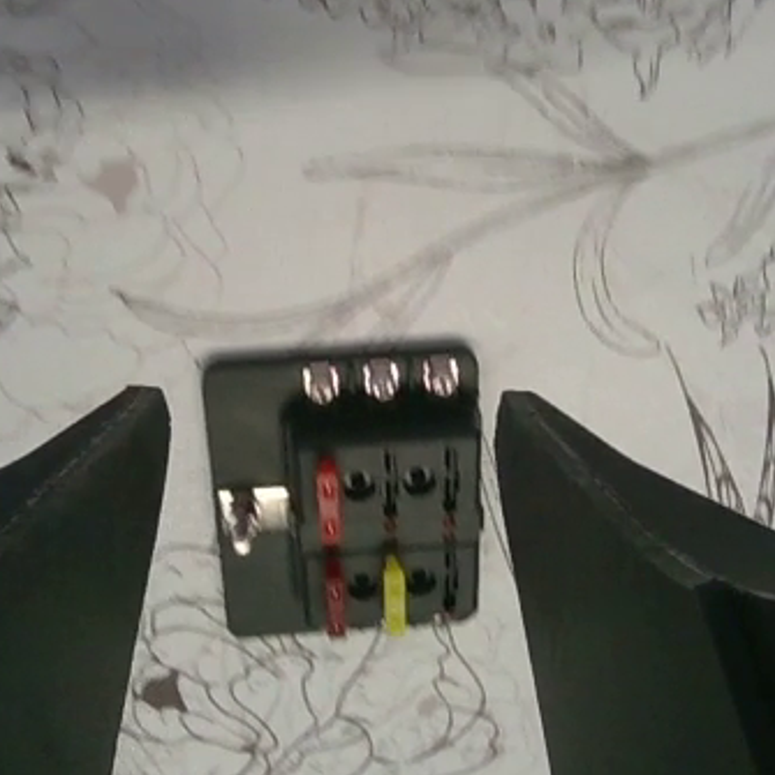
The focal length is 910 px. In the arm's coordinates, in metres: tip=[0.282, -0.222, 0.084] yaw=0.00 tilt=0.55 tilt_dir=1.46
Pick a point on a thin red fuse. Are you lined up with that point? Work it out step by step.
Thin red fuse: at (327, 477)
Going straight down, the gripper lands at: (290, 263)
Offset right in the picture: about 0.007 m
Offset up in the picture: about -0.046 m
Picture right, in the arm's axes = (cos(yaw), sin(yaw)) = (cos(0.00), sin(0.00)) = (1.000, 0.000)
Picture up, in the arm's axes = (-sin(yaw), cos(yaw)) = (0.000, 1.000)
Move = offset right * picture right + offset up * picture up = 0.007 * (1.000, 0.000) + (-0.046) * (0.000, 1.000) = (0.007, -0.046) m
New position = tip + move = (0.282, -0.222) + (0.007, -0.046) = (0.289, -0.268) m
Distance to move = sqrt(0.007^2 + (-0.046)^2) = 0.047 m
Lined up (within 0.02 m)? 0.047 >= 0.02, so no
